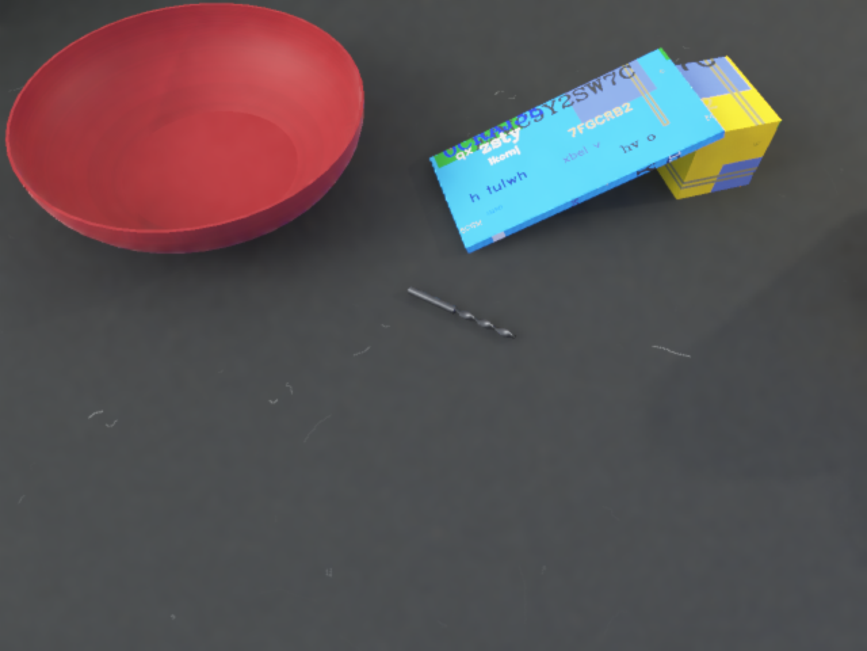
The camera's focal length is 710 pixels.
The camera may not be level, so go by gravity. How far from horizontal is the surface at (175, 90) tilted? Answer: roughly 33 degrees
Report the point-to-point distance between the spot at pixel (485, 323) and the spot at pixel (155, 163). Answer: roughly 0.19m
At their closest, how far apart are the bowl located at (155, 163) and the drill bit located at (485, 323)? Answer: roughly 0.06m
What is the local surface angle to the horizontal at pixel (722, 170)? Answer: roughly 90 degrees
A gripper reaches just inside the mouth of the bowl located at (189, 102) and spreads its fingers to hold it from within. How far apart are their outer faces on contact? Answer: roughly 0.16m
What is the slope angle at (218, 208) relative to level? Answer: roughly 0 degrees
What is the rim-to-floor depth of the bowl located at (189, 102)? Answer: roughly 0.04m
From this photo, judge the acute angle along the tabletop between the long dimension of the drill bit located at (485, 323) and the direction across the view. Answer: roughly 29 degrees
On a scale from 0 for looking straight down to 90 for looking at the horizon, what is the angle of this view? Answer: roughly 34 degrees
